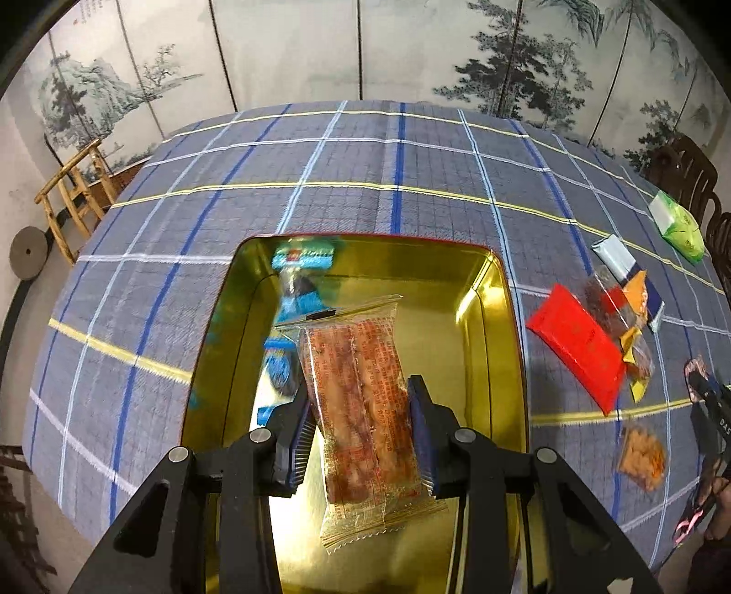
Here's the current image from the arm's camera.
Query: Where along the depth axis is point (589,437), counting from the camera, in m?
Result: 0.149 m
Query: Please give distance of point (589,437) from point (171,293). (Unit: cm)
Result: 37.7 cm
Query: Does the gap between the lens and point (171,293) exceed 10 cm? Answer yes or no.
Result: Yes
